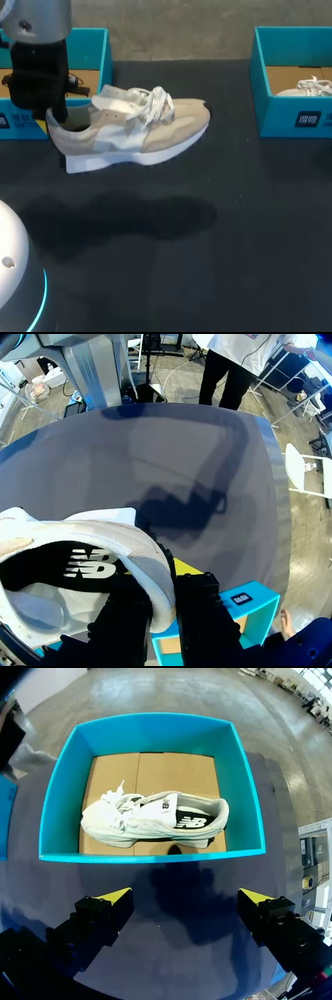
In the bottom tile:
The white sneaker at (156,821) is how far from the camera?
Its depth is about 0.209 metres.
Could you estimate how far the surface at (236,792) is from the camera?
Approximately 0.260 metres.
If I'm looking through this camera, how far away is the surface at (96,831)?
Around 0.251 metres.
